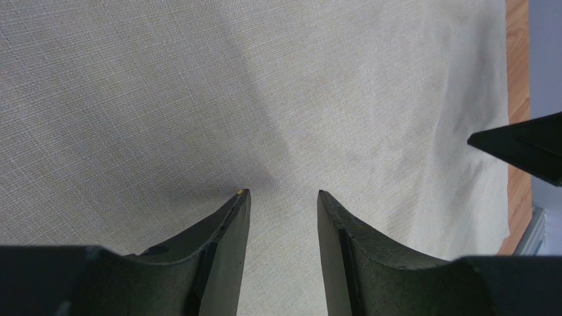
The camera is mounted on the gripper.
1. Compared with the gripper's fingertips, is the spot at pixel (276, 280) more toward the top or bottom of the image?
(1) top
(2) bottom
2
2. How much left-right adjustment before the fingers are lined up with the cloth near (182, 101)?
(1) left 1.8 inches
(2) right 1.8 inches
1
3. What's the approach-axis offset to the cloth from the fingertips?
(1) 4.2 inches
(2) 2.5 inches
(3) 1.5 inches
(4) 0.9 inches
4
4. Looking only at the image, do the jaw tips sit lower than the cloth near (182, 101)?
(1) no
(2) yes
2
